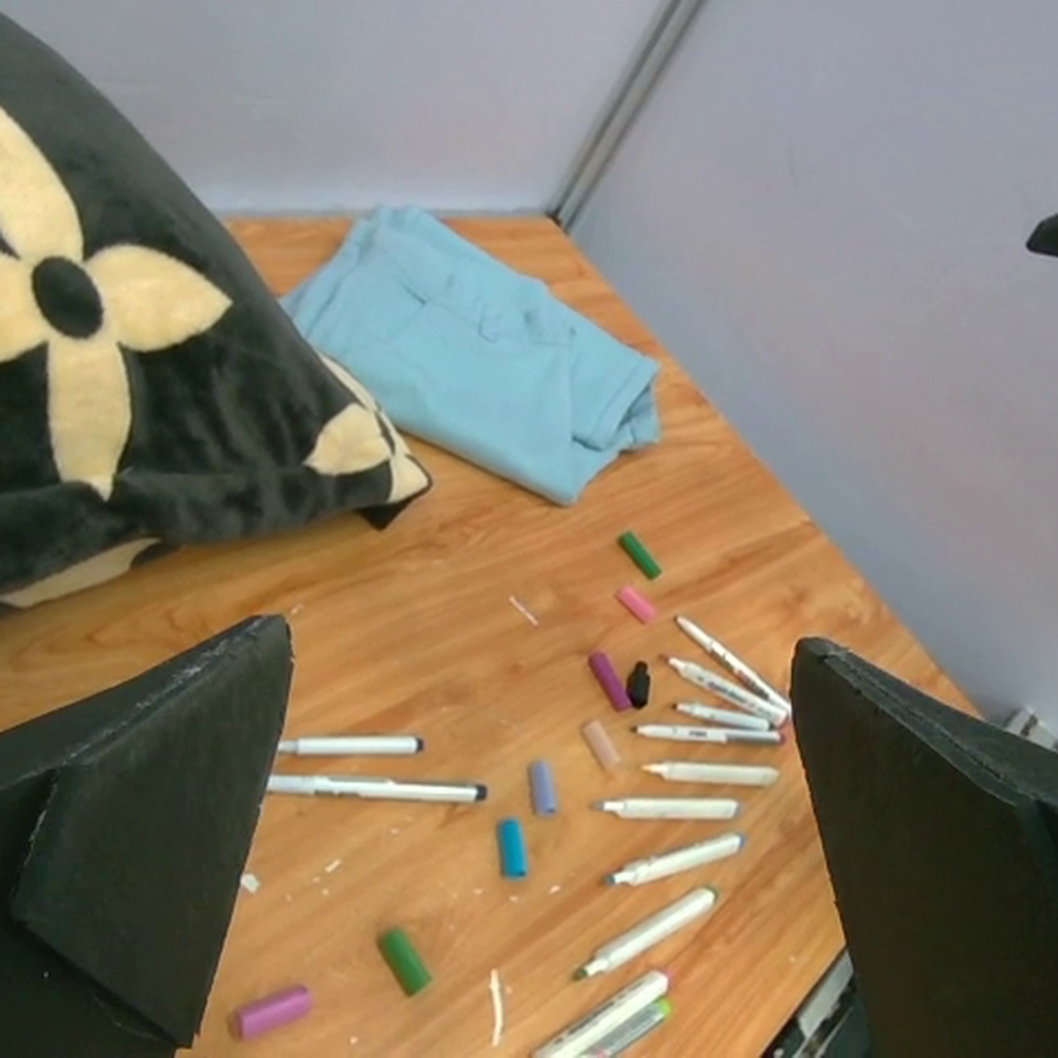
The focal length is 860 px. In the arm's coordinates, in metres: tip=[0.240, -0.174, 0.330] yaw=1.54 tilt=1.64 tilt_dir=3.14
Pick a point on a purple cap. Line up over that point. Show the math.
Purple cap: at (254, 1019)
Going straight down, the gripper lands at: (206, 1055)
Gap right in the image ≈ 0.015 m
Gap up in the image ≈ 0.013 m
Image right, in the arm's axes = (cos(yaw), sin(yaw)) = (cos(1.54), sin(1.54)) = (0.031, 1.000)
Image up, in the arm's axes = (-sin(yaw), cos(yaw)) = (-1.000, 0.031)
Move = gap right * image right + gap up * image up = 0.015 * (0.031, 1.000) + 0.013 * (-1.000, 0.031) = (-0.013, 0.015) m
Goal = tip + move = (0.240, -0.174) + (-0.013, 0.015) = (0.227, -0.159) m
Distance to move = sqrt((-0.013)^2 + 0.015^2) = 0.01985 m
Lined up already (within 0.02 m)? 0.01985 < 0.02, so yes
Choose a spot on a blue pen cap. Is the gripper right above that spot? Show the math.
Blue pen cap: at (510, 832)
Going straight down, the gripper lands at: (206, 1055)
Gap right in the image ≈ 0.130 m
Gap up in the image ≈ 0.125 m
Image right, in the arm's axes = (cos(yaw), sin(yaw)) = (cos(1.54), sin(1.54)) = (0.031, 1.000)
Image up, in the arm's axes = (-sin(yaw), cos(yaw)) = (-1.000, 0.031)
Move = gap right * image right + gap up * image up = 0.130 * (0.031, 1.000) + 0.125 * (-1.000, 0.031) = (-0.121, 0.134) m
Goal = tip + move = (0.240, -0.174) + (-0.121, 0.134) = (0.119, -0.040) m
Distance to move = sqrt((-0.121)^2 + 0.134^2) = 0.181 m
Lined up (within 0.02 m)? 0.181 >= 0.02, so no
